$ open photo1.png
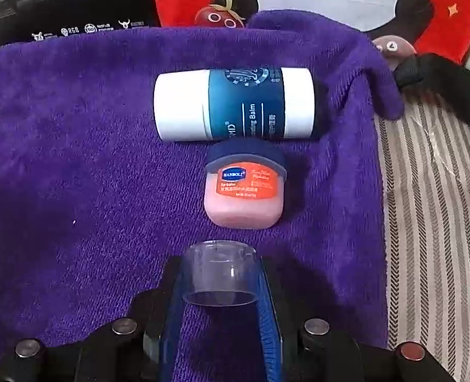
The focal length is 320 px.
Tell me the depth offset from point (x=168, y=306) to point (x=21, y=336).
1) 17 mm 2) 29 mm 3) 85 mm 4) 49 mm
2
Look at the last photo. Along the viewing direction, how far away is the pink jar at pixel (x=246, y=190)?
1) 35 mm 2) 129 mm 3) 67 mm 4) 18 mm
2
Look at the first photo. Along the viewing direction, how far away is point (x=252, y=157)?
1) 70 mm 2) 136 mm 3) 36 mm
2
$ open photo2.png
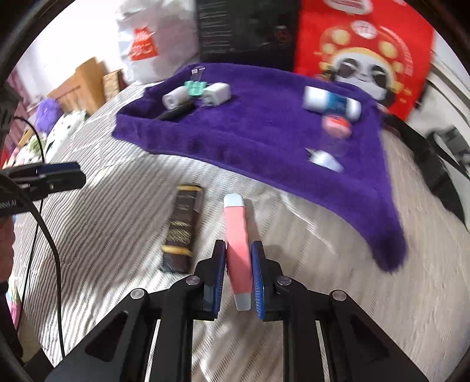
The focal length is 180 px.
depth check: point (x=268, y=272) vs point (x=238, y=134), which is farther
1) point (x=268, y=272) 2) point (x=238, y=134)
2
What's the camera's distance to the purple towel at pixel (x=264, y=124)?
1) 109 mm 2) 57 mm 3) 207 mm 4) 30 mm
3
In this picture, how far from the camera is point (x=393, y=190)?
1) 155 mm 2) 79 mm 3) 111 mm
1
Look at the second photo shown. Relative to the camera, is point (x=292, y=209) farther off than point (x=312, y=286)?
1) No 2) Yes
2
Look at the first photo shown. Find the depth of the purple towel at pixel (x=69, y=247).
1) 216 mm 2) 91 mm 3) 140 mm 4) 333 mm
3
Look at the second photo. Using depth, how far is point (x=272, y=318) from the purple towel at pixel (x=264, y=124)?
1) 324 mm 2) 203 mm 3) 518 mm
2
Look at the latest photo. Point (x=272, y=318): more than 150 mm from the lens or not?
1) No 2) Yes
1
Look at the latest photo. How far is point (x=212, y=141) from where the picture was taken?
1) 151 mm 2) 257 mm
1
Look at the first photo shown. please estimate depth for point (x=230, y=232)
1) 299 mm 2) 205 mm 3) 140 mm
3
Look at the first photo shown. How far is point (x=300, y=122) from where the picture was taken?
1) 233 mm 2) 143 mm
2
